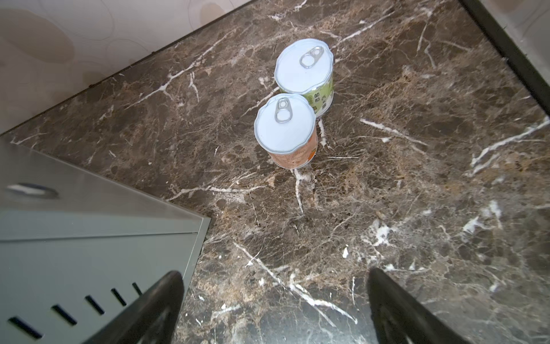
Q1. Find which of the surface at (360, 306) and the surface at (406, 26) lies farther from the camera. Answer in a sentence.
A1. The surface at (406, 26) is farther.

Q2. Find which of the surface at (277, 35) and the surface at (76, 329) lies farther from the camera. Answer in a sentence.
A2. The surface at (277, 35) is farther.

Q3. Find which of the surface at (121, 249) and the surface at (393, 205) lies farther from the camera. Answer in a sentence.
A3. The surface at (393, 205) is farther.

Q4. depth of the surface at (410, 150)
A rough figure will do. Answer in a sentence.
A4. The camera is 24 cm from the surface at (410, 150).

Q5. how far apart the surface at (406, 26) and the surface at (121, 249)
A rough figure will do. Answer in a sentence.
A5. My estimate is 44 cm.

